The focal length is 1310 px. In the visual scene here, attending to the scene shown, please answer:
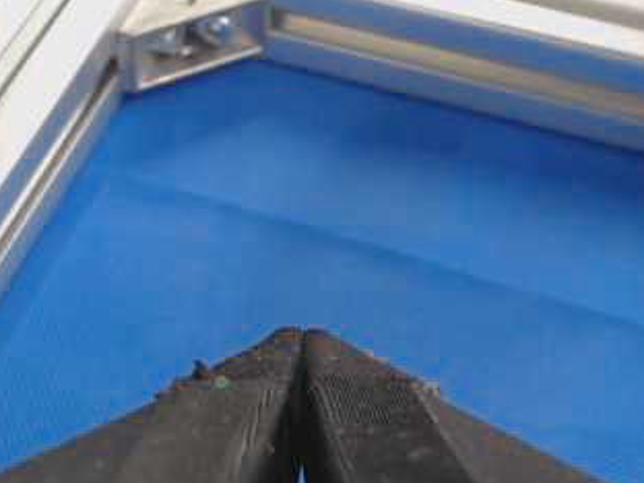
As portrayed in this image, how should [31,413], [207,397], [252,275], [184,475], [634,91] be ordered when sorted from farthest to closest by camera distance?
[634,91] → [252,275] → [31,413] → [207,397] → [184,475]

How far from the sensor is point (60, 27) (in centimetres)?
32.9

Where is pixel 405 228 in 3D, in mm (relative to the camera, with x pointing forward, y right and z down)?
(317, 20, -3)

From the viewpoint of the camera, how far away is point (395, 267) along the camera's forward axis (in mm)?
308

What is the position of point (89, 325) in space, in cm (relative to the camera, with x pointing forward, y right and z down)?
(28.9, -5.1, 1.8)

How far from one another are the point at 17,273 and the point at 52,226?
0.016 metres

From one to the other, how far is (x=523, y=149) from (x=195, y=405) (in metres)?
0.240

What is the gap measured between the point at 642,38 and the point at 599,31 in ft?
0.035

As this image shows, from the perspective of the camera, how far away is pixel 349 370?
12.8cm

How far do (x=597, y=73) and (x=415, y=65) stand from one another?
0.046 metres

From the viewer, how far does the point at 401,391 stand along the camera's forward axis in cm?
11.8

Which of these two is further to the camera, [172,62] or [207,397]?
[172,62]

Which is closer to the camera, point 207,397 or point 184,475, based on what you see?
point 184,475

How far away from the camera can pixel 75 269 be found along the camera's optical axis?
30.0cm

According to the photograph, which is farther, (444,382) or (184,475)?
(444,382)

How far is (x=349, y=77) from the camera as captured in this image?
35.1 centimetres

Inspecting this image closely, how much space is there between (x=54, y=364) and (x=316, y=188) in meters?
0.081

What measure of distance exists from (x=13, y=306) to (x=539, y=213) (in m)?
0.128

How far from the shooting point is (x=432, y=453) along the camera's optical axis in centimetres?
9.5

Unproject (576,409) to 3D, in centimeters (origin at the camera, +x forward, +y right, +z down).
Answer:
(28.3, 5.5, 3.6)

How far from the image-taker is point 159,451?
9.4 cm

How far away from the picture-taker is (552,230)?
320mm

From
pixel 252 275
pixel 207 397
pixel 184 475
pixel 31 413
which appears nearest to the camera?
pixel 184 475
